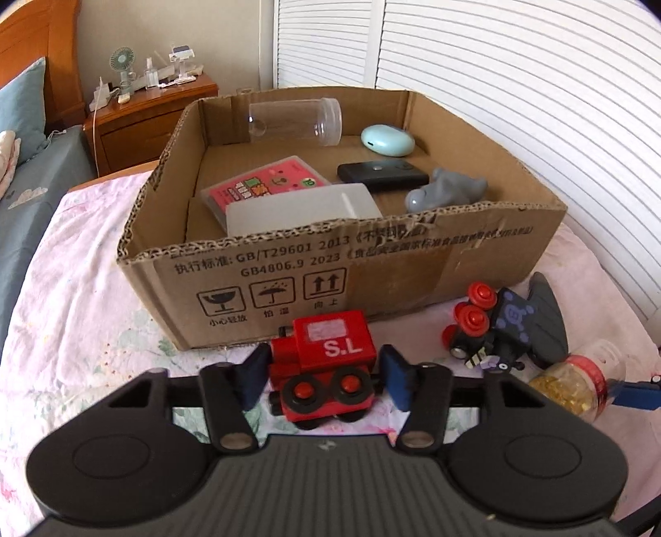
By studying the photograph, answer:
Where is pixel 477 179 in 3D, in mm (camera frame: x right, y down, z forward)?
(106, -69, 191)

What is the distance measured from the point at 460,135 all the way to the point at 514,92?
26.0 cm

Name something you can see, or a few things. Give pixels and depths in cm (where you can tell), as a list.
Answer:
- red toy train [330,343]: 13.9 cm
- grey toy [445,194]: 16.3 cm
- clear jar [295,122]
- cardboard box [330,264]: 13.3 cm
- nightstand [157,108]: 75.4 cm
- pale blue case [386,141]: 28.5 cm

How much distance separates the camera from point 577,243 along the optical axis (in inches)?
9.56

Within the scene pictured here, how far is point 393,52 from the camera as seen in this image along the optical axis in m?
0.54

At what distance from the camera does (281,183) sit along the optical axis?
221mm

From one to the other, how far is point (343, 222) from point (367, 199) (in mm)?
57

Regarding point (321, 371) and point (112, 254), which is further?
point (112, 254)

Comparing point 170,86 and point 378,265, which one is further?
point 170,86

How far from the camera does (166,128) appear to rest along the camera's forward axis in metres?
0.82

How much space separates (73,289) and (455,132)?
36.2 centimetres

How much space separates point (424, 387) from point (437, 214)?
7.6 cm

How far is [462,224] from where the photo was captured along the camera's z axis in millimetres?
134

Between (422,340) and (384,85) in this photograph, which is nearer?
(422,340)

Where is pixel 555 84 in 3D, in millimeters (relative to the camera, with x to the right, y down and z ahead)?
(330, -281, 286)

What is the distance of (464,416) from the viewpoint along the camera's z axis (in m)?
0.14

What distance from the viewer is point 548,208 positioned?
14.3 cm

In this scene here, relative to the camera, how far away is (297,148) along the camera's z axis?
29.8cm
